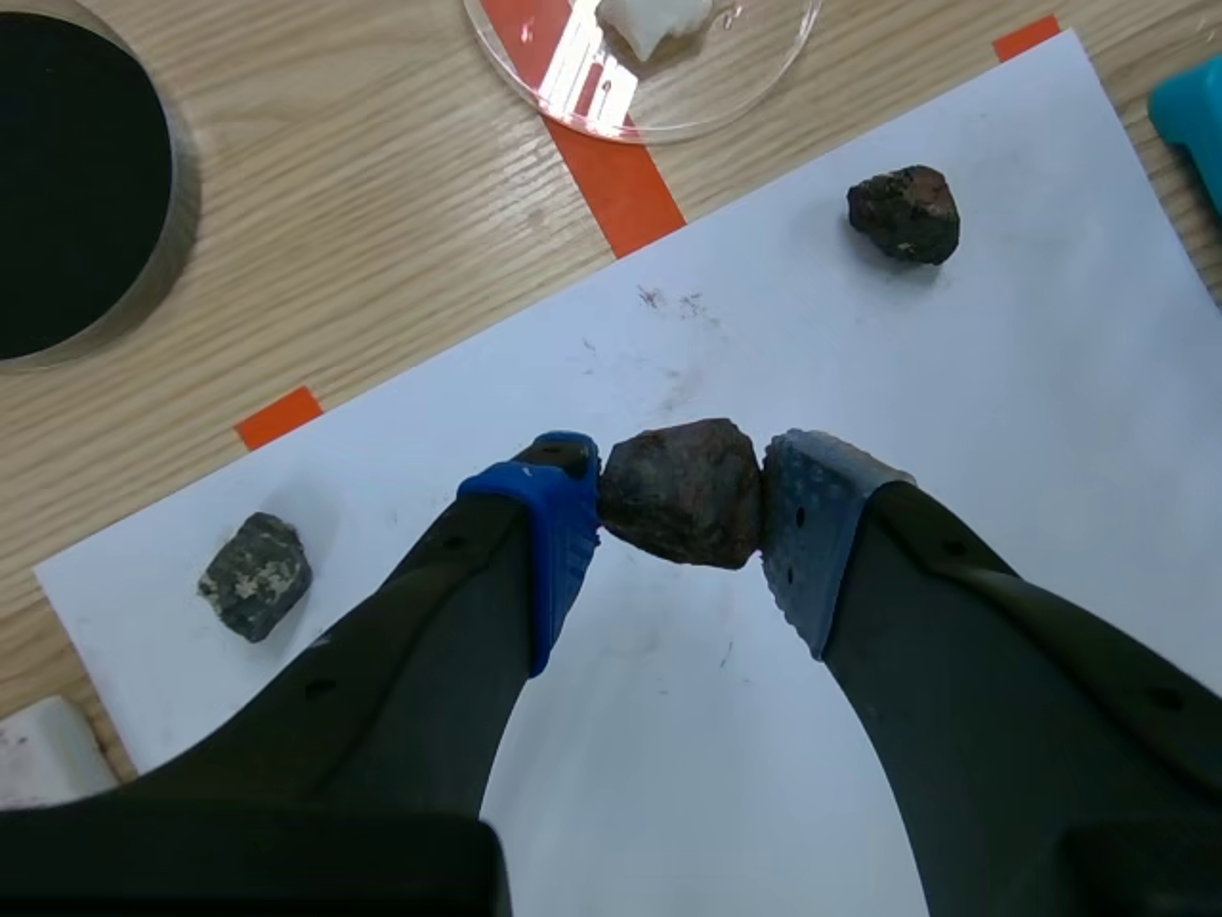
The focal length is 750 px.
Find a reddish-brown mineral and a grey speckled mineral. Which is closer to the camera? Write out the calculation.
Reddish-brown mineral: at (682, 491), depth ≈ 13.2 cm
Grey speckled mineral: at (254, 574), depth ≈ 16.1 cm
Compare the depths: 13.2 < 16.1
Closer to the camera: reddish-brown mineral
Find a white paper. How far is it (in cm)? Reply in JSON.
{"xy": [993, 440], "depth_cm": 19.4}
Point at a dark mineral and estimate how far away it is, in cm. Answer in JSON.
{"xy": [905, 213], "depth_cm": 17.3}
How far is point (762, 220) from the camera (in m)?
0.192
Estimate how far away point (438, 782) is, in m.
0.091
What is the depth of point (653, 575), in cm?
18.7
